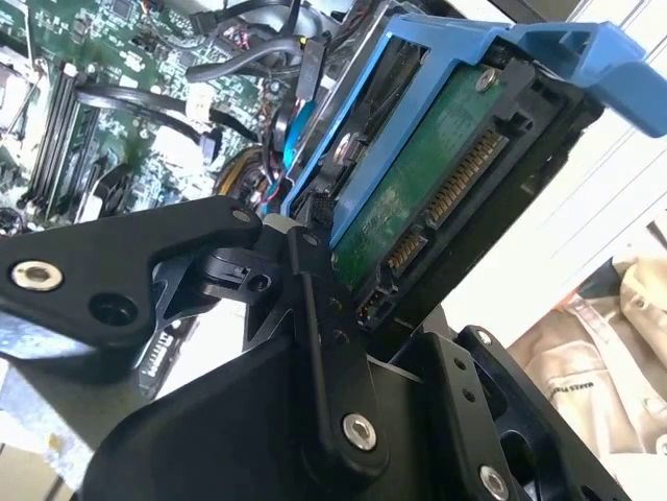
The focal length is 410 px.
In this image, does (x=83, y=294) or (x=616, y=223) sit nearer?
(x=83, y=294)

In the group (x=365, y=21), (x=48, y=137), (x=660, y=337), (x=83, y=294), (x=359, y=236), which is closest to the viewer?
(x=83, y=294)

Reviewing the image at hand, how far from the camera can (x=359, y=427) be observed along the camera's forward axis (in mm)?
65

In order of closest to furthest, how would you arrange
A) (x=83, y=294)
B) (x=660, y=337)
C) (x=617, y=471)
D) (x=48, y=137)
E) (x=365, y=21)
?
(x=83, y=294), (x=365, y=21), (x=48, y=137), (x=617, y=471), (x=660, y=337)

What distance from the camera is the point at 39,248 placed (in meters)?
0.07

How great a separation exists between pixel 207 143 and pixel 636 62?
0.577ft

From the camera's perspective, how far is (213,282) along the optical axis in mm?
101

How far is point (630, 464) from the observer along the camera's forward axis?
1.671ft

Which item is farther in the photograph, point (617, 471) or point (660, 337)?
point (660, 337)

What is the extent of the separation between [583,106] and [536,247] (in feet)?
1.35

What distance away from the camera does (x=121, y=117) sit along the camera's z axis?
361mm

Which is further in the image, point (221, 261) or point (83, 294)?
point (221, 261)

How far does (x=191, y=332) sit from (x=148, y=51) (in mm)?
264

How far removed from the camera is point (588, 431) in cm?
58.2

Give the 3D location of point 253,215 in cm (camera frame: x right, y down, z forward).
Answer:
(-2.1, -0.9, 10.8)

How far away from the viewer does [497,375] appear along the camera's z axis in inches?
4.17

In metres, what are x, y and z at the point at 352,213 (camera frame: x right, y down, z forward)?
(0.006, -0.011, 0.129)

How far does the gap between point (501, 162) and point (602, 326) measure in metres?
0.68

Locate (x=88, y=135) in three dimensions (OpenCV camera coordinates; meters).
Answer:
(-0.218, -0.102, 0.365)

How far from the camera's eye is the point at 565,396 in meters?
0.60

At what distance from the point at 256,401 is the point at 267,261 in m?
0.04

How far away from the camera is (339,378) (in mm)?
71

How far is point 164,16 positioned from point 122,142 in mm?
116
